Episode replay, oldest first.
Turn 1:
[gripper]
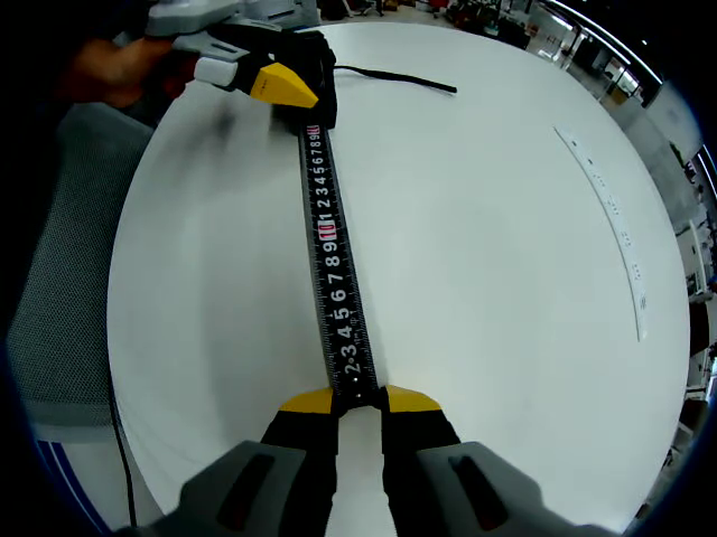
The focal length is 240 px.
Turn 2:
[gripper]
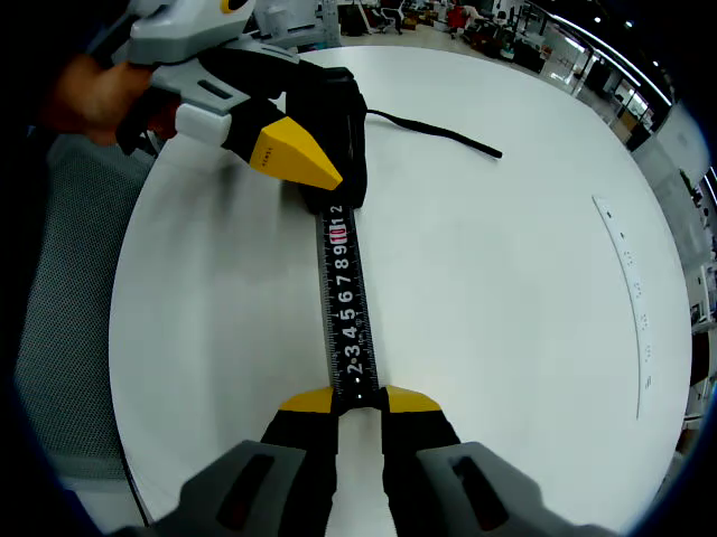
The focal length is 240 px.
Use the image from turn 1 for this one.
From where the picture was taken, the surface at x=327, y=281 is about 127mm away.
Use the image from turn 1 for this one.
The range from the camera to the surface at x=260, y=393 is 125mm.
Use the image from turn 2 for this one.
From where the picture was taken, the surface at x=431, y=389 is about 123mm away.
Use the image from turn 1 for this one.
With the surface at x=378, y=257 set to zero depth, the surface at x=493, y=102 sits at 52mm.
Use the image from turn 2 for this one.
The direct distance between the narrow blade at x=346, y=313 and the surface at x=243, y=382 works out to 81mm.
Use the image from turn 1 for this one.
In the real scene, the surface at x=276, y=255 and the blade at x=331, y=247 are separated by 41mm, point to point.
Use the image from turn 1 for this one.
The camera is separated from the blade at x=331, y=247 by 133mm.
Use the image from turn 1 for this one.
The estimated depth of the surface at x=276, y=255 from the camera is 147mm.
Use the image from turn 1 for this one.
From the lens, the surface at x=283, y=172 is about 165mm away.
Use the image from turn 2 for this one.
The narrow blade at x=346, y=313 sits 124mm from the camera.
